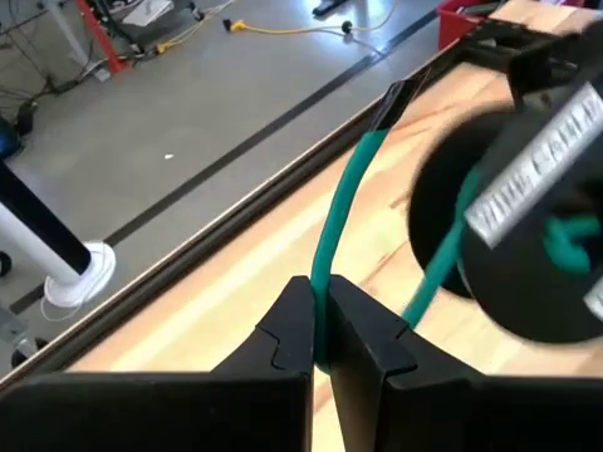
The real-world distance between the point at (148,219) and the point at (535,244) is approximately 1.8 meters.
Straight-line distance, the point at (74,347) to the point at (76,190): 1.9 meters.
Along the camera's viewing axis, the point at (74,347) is 0.4 meters out.
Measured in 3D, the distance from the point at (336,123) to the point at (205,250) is 1.6 meters.
